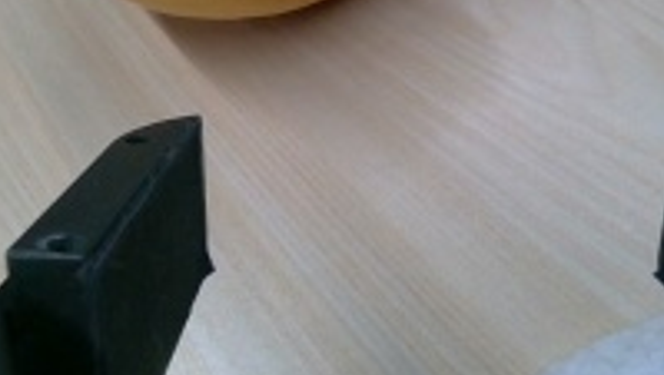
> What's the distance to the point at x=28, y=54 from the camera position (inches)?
Roughly 10.4 inches
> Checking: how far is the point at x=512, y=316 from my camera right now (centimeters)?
Roughly 17.1 centimeters
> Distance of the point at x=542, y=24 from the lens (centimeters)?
Roughly 21.5 centimeters
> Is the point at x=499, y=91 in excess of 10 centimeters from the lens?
Yes
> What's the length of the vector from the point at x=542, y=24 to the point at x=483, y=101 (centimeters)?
Roughly 3.4 centimeters
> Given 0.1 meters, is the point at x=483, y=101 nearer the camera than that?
No
